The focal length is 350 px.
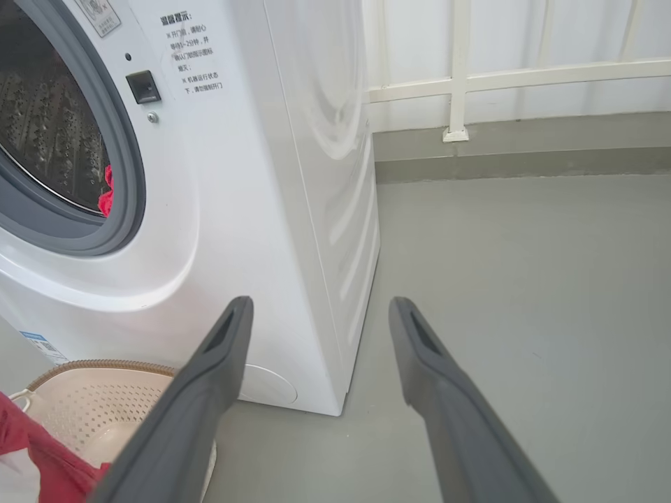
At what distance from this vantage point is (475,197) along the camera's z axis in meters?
0.909

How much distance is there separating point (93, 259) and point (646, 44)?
4.060 ft

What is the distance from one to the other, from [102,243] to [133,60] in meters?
0.224

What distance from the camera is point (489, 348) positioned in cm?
54.8

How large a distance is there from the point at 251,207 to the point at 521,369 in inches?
18.15

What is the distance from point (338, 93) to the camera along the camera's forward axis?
1.313 ft

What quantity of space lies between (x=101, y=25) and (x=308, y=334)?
316mm

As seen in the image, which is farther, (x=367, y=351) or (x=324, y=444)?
(x=367, y=351)

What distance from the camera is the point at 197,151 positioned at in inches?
9.85

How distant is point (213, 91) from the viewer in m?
0.218

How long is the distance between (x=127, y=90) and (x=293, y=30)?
0.139m

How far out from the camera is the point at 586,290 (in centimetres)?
61.0

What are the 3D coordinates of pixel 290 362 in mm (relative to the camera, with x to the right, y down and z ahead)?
(-55, 133, 406)

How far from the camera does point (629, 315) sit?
0.559 m

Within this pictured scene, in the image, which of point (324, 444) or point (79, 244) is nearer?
point (79, 244)

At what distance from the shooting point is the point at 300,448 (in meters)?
0.463

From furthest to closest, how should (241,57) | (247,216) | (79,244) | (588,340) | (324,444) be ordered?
(588,340) → (324,444) → (79,244) → (247,216) → (241,57)

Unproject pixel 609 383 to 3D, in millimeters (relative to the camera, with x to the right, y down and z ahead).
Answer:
(367, 178, 477)

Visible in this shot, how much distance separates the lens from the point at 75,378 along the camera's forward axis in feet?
1.553

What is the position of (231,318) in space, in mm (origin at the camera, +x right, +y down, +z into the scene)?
(-26, 17, 85)

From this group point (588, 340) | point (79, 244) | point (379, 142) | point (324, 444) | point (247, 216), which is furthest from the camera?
point (379, 142)

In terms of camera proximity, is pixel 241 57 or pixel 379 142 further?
pixel 379 142

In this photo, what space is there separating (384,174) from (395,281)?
0.424m
